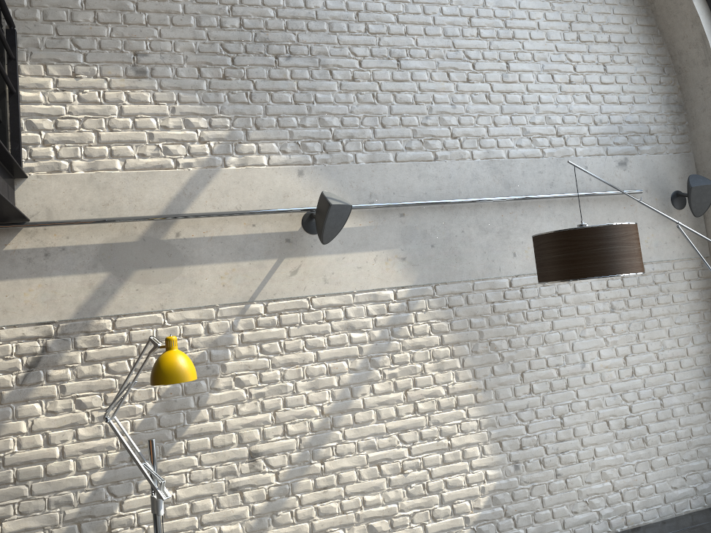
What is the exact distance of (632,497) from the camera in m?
4.41

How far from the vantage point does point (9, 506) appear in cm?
325

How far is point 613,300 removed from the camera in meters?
4.51

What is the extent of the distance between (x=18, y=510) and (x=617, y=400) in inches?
143

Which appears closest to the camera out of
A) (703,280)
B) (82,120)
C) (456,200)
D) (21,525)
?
(21,525)

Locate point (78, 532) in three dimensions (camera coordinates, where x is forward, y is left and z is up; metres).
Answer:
(3.35, 1.39, -1.34)

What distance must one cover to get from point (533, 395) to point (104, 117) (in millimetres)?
3110

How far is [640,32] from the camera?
478 cm

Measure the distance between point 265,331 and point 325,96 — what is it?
57.9 inches

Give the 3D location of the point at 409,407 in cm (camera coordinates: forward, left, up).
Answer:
(396, -33, -84)

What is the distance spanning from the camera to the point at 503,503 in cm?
411

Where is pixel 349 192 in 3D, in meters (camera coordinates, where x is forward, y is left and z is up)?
(3.94, 0.04, 0.45)

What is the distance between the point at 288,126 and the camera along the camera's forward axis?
12.6 feet

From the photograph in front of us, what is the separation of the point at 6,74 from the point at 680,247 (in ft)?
14.6

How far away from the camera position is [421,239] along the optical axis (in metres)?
4.07

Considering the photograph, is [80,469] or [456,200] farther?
[456,200]

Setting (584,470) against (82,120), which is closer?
(82,120)

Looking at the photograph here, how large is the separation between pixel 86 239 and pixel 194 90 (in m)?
1.04

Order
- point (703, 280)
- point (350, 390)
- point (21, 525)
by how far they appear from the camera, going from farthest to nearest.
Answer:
point (703, 280), point (350, 390), point (21, 525)

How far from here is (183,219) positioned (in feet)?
11.9

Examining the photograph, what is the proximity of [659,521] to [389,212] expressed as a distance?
278cm

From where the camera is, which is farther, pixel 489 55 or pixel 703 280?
pixel 703 280

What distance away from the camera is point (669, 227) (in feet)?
15.4
